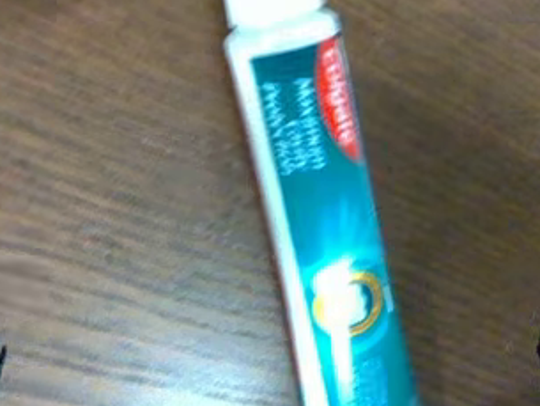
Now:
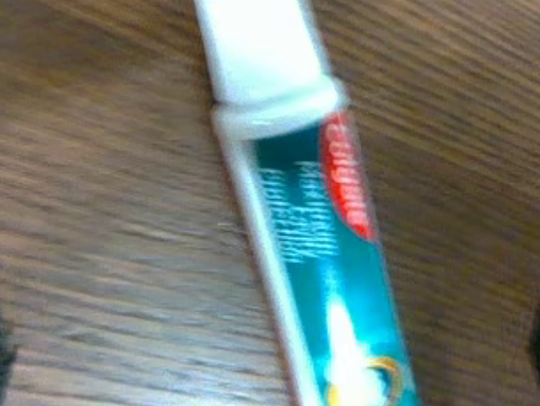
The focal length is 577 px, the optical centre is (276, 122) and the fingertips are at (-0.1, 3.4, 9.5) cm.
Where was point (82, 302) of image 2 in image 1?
[98, 207]
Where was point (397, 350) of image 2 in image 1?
[380, 268]
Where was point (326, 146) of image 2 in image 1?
[322, 71]
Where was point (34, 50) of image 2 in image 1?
out of view
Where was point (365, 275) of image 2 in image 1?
[352, 192]
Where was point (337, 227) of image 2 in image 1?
[328, 146]
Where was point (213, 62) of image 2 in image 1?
out of view
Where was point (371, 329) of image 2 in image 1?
[356, 245]
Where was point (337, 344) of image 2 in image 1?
[324, 257]
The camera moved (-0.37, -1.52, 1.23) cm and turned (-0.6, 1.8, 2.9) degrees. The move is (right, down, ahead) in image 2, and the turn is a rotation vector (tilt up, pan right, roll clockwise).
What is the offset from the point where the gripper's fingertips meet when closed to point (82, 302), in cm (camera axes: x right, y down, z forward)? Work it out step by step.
In image 1: (98, 207)
Lens distortion: small
Corrected for the turn = (98, 207) rotated by (0.6, -1.8, -2.9) degrees = (83, 211)
Shift in y = 211 - 302 = -91 px
Pixels from centre = 211 - 122 = 89 px
Depth = (focal length * move down - pixels from centre * move ahead) / shift = (577 * (-1.52) - 89 * 1.23) / (-91) = (-877.04 - 109.47) / (-91) = -986.51 / (-91) = 10.8 cm
Right of the camera = (x - centre x) * depth / focal length = (82 - 276) * 10.8 / 577 = -3.6 cm
Down from the camera = (y - centre y) * depth / focal length = (302 - 122) * 10.8 / 577 = 3.4 cm
From the fingertips = (right, down, depth) - fingertips = (-3.6, 3.4, 10.8) - (-0.1, 3.4, 9.5) = (-3.5, 0.0, 1.3) cm
Would closing now pinch that exact spot? maybe
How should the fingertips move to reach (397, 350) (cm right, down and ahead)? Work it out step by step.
In image 1: (380, 268)
Lens distortion: small
Corrected for the turn = (380, 268) rotated by (0.6, -1.8, -2.9) degrees = (368, 256)
Shift in y = 256 - 350 = -94 px
Pixels from centre = 256 - 122 = 134 px
Depth = (focal length * move down - pixels from centre * move ahead) / shift = (577 * (-1.52) - 134 * 1.23) / (-94) = (-877.04 - 164.82) / (-94) = -1041.86 / (-94) = 11.1 cm
Right of the camera = (x - centre x) * depth / focal length = (397 - 276) * 11.1 / 577 = 2.3 cm
Down from the camera = (y - centre y) * depth / focal length = (350 - 122) * 11.1 / 577 = 4.4 cm
From the fingertips = (right, down, depth) - fingertips = (2.3, 4.4, 11.1) - (-0.1, 3.4, 9.5) = (2.4, 1.0, 1.6) cm
Would closing now pinch that exact spot? maybe
